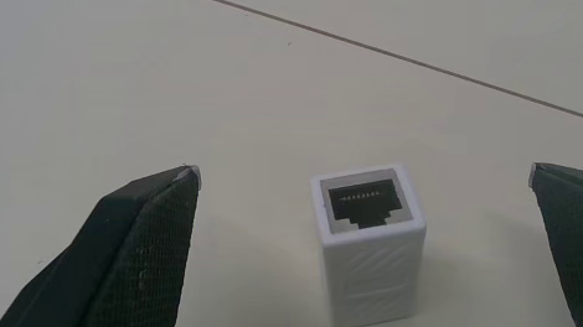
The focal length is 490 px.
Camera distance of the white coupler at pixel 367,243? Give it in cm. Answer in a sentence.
The camera sees the white coupler at pixel 367,243 at a depth of 9.4 cm.
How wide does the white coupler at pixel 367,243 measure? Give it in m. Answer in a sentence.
To fit around the white coupler at pixel 367,243, the fingers should spread 0.020 m.
